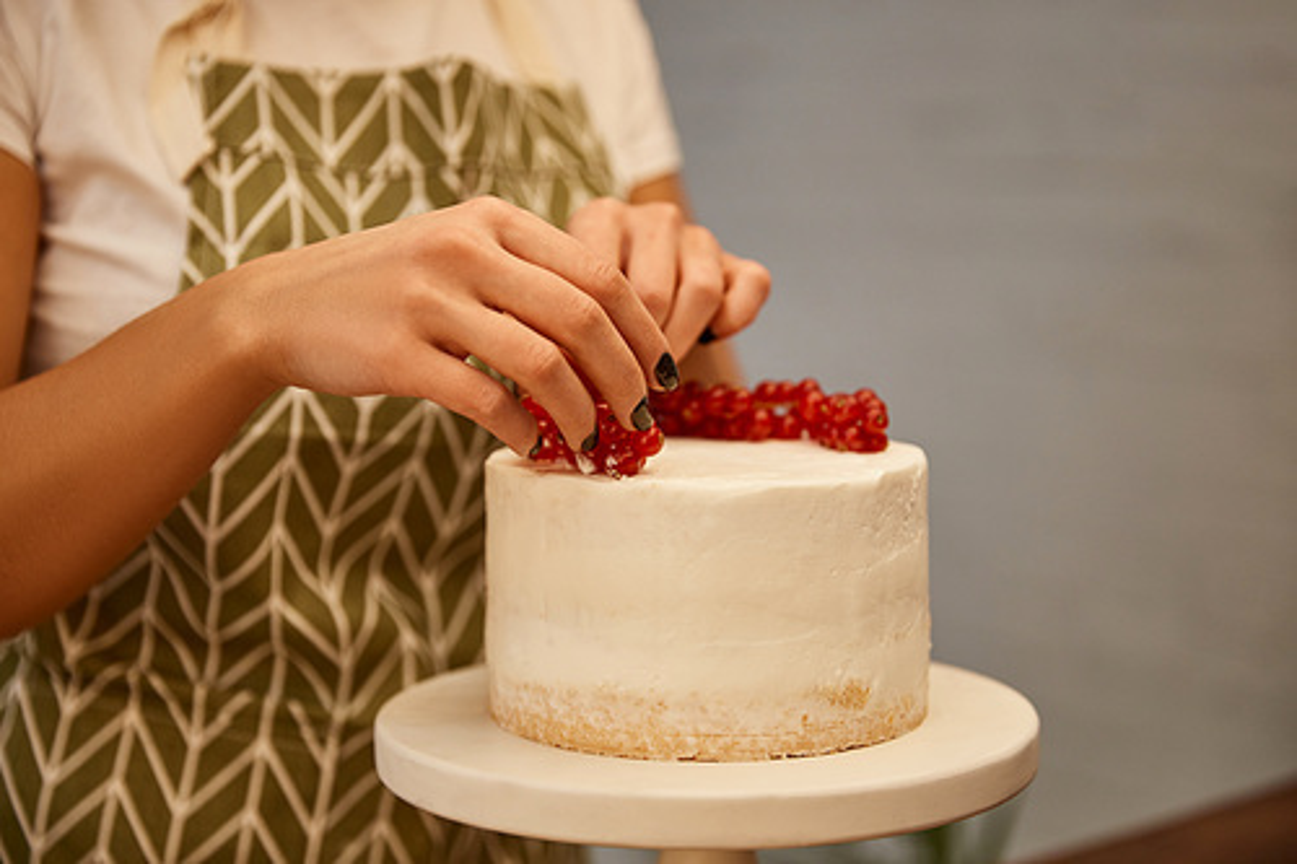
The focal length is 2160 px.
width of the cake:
17.2 centimeters
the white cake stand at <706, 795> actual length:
24.0 centimeters
